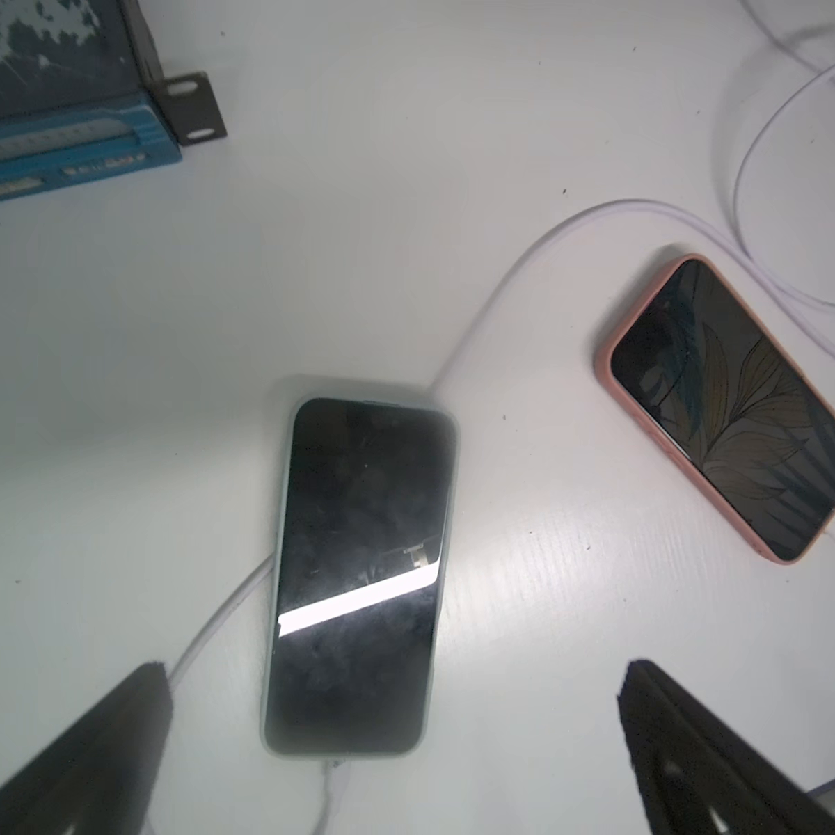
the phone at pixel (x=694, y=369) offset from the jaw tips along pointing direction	0.15 m
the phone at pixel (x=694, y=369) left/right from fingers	0.14 m to the right
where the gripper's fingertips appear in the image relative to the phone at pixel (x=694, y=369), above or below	below
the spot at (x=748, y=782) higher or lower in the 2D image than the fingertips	lower
